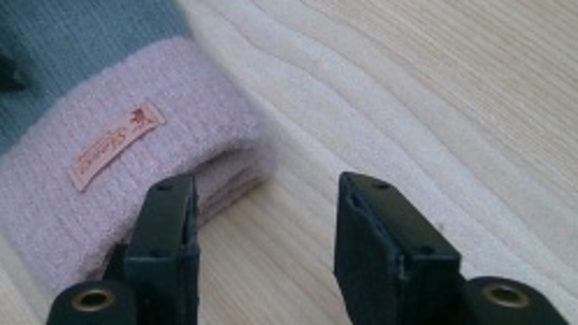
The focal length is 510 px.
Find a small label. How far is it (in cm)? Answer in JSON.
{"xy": [145, 117], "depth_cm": 14.9}
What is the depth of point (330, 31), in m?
0.196
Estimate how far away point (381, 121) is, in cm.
18.2
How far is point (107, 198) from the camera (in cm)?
13.9
